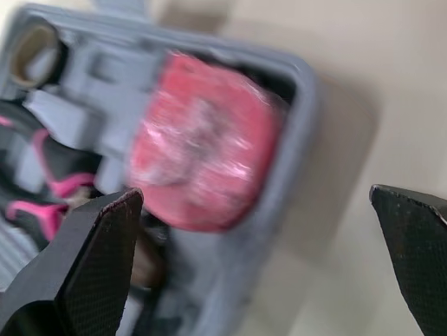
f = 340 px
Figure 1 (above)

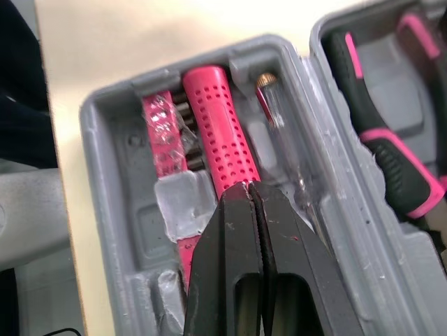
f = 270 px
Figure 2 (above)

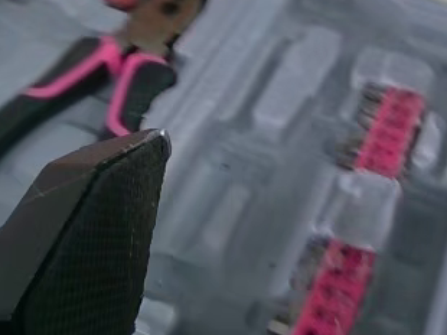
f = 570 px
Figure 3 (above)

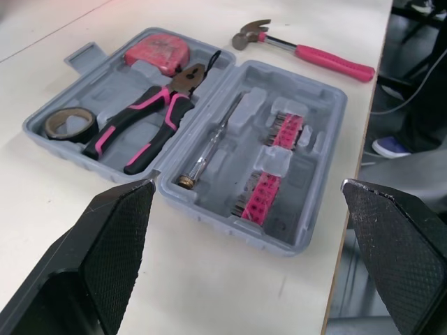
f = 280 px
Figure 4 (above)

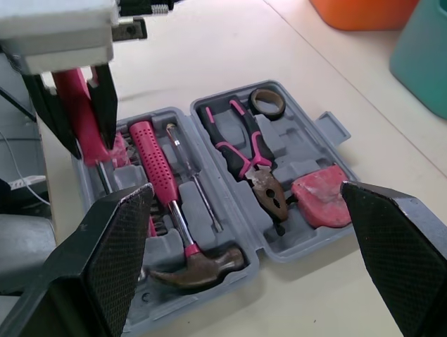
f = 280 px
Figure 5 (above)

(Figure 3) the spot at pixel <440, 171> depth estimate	0.223 meters
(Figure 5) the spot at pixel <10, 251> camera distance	0.341 meters
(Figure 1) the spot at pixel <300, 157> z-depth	0.102 meters
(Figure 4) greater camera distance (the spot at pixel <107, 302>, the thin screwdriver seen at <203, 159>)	the thin screwdriver seen at <203, 159>
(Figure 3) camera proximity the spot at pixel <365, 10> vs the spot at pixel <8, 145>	the spot at pixel <8, 145>
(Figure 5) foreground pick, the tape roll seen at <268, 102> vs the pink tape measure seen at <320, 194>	the pink tape measure
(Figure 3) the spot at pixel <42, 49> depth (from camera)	0.261 meters
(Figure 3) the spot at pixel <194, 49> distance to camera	0.256 meters
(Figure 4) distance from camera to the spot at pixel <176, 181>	0.218 meters
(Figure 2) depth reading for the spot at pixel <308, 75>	0.138 meters
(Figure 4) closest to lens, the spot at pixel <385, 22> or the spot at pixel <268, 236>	the spot at pixel <268, 236>
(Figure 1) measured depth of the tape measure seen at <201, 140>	0.114 meters
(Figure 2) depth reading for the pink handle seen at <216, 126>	0.139 meters
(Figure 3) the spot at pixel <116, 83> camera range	0.252 meters
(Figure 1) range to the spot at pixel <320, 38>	0.112 meters
